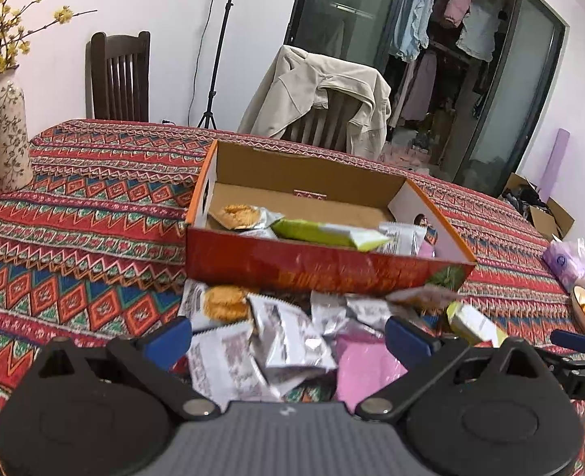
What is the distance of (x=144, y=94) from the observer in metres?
0.98

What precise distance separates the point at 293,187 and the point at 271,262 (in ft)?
0.77

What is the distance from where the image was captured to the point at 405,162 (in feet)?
10.95

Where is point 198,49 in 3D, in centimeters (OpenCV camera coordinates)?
(-52.7, -107.1, 142.9)

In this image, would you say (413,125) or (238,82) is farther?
(413,125)

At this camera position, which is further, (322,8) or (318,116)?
(322,8)

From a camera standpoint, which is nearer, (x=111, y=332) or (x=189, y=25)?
(x=111, y=332)

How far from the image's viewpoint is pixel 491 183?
96.08 inches

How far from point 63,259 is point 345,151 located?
47.01 inches

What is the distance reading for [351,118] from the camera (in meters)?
1.20

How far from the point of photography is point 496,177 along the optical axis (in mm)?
2403

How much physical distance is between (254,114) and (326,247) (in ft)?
3.48

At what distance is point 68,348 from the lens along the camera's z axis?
7.0cm

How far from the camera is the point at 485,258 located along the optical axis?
48.6 cm

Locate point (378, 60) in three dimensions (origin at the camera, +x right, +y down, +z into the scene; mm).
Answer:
(592, -1214, 1765)

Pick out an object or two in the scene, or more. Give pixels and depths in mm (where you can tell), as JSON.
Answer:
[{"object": "beige jacket", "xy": [325, 95], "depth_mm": 1142}, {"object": "purple bag", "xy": [568, 262]}, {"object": "floral vase", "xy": [8, 144]}, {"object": "open red cardboard box", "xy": [325, 268], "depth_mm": 288}]

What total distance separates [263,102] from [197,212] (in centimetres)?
100.1

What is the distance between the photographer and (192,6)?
3.816ft
